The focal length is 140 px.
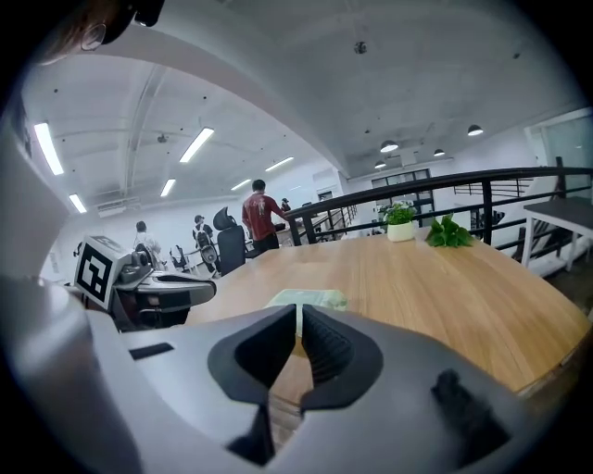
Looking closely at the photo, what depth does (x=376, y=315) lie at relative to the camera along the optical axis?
24.4 centimetres

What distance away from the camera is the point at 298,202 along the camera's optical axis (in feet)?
18.815

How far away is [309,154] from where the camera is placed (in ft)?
17.239

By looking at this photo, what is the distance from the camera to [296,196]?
5.752 meters

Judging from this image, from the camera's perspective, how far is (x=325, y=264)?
1.861 ft

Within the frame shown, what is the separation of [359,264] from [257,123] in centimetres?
432.8

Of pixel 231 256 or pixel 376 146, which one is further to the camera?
pixel 376 146

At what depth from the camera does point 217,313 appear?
1.261 feet

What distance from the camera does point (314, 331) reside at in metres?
0.083

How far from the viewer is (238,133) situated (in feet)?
10.631

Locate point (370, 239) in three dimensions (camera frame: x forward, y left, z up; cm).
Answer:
(71.1, -38.3, -1.4)

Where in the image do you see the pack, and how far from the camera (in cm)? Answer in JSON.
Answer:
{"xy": [309, 299], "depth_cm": 26.3}

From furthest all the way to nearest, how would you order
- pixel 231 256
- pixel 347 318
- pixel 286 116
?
pixel 286 116, pixel 231 256, pixel 347 318

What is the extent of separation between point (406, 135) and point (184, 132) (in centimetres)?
698.7

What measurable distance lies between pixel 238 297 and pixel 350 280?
394 millimetres

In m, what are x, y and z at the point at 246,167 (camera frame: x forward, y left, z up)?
(5.301, 2.236, 2.919)

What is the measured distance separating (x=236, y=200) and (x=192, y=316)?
6861mm
